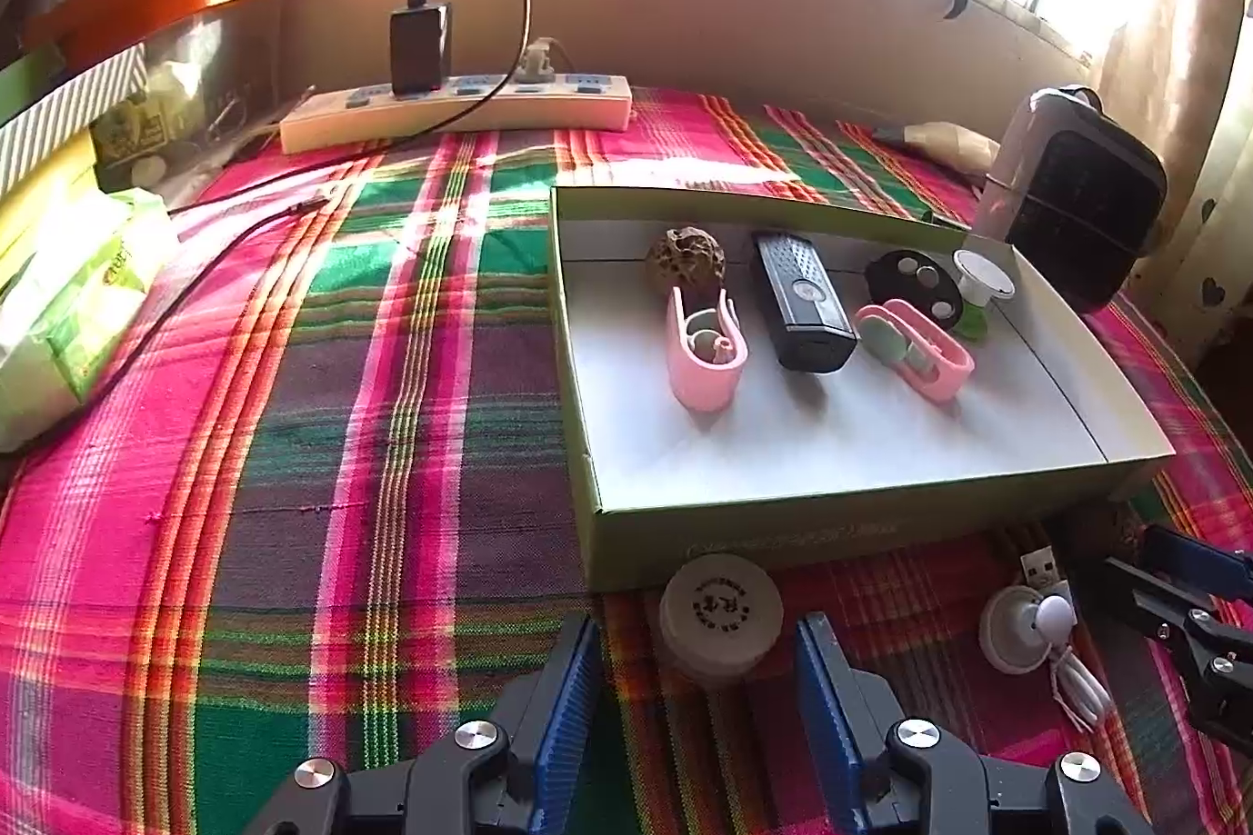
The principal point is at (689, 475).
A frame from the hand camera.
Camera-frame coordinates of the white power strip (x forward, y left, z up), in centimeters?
(30.4, 10.0, 24.7)

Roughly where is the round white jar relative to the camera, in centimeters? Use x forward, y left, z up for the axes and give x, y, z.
(11.9, -0.6, -2.8)

